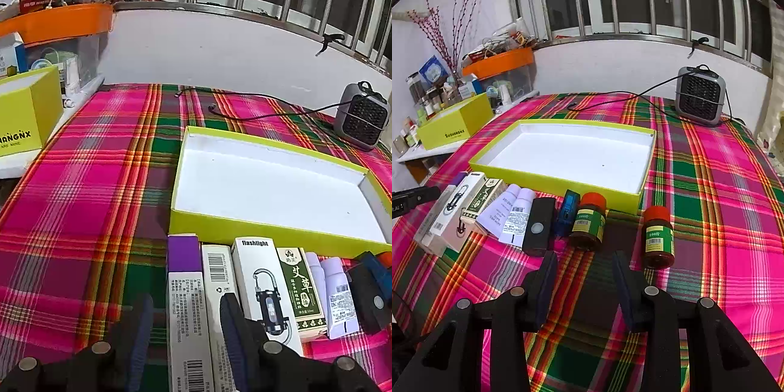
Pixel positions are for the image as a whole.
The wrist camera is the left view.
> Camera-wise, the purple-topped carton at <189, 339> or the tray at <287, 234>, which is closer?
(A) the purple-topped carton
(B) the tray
(A)
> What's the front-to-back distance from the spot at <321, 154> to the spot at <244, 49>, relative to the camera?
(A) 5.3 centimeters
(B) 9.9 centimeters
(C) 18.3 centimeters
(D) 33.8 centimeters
(D)
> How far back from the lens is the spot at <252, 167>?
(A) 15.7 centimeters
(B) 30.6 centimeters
(B)
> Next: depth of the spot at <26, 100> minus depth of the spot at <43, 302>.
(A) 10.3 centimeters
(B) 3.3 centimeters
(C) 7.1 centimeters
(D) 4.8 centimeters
(A)
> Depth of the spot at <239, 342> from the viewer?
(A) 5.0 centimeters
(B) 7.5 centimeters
(B)
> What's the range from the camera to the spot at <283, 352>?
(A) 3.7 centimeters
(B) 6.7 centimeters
(B)
